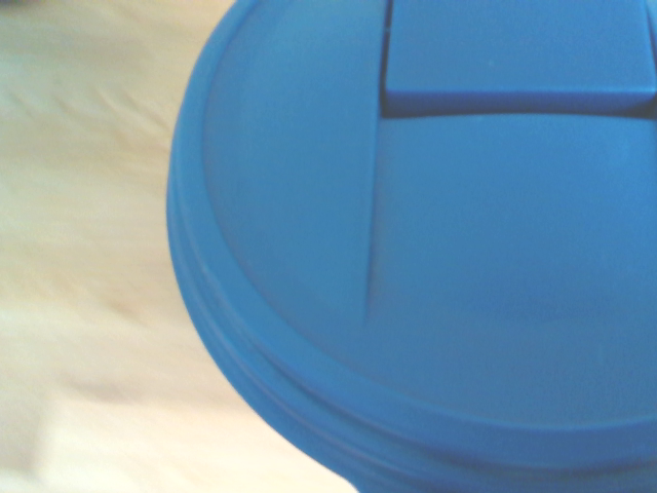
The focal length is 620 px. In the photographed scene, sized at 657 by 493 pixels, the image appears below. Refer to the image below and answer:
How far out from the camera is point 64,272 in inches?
17.13

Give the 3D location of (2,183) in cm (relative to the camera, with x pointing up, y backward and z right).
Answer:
(4.2, -46.3, -24.1)

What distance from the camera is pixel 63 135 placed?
48.0 centimetres

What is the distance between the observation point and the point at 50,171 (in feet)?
1.535

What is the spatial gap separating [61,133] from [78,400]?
0.206 metres

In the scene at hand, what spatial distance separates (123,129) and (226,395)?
0.222 m

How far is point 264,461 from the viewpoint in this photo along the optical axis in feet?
1.259

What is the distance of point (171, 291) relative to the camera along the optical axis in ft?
1.409

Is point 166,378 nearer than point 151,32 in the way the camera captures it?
Yes

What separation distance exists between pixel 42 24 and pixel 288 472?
0.412 meters

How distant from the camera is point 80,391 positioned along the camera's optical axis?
40.2 centimetres

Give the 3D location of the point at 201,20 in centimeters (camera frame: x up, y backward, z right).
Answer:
(18.5, -52.6, -10.7)

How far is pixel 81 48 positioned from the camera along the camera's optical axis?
0.513 meters

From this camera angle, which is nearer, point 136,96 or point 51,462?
point 51,462

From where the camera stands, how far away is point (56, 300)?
0.427 meters

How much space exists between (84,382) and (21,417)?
0.139 feet
